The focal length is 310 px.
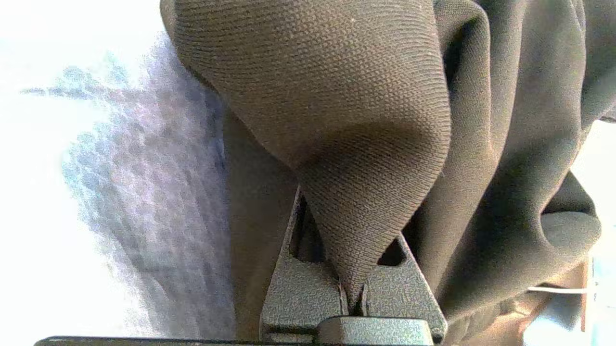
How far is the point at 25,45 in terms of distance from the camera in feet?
0.389

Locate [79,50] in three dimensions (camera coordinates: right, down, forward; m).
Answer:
(-0.095, -0.053, 0.129)

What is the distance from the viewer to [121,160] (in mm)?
135

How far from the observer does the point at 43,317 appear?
121mm

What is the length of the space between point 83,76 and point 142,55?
2.6 centimetres

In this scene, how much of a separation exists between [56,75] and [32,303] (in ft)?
0.295

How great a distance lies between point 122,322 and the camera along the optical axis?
13.4 centimetres

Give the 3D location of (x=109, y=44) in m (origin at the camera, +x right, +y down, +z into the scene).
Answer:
(-0.087, -0.058, 0.135)

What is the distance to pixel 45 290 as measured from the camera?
121mm

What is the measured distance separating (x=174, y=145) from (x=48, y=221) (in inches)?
2.25

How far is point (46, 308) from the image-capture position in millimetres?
121

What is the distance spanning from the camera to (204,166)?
0.515 ft

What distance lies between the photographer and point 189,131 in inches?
6.00

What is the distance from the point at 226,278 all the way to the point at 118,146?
0.080m
